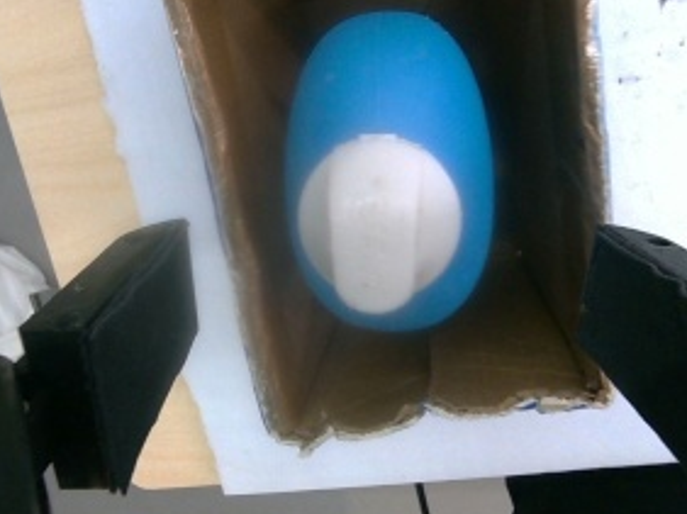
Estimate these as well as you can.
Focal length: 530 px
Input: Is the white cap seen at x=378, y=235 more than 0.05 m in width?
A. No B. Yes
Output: A
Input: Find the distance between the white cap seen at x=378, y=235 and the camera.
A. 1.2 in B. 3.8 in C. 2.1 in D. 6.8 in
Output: B
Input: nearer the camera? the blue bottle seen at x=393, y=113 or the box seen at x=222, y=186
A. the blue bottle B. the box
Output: A
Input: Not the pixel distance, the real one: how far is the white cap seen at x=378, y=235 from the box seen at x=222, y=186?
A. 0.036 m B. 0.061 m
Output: B
